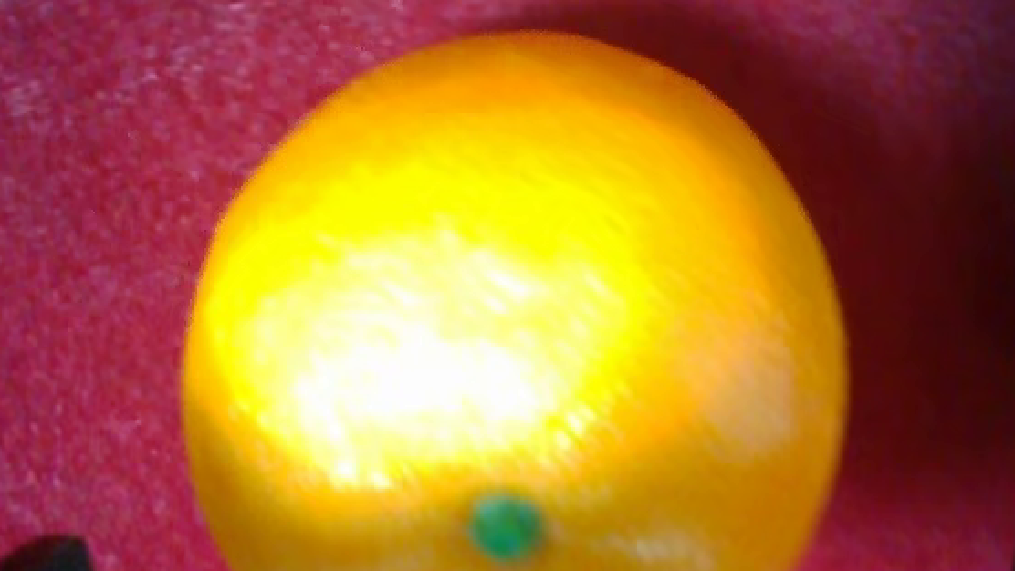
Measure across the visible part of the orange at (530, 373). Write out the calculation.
True size ≈ 6.8 cm
Endpoints: (183, 373), (846, 373)
Size in pixels = 846 - 183 = 663 px
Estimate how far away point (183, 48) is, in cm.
15.5
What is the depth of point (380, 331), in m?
0.100
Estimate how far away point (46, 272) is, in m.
0.166
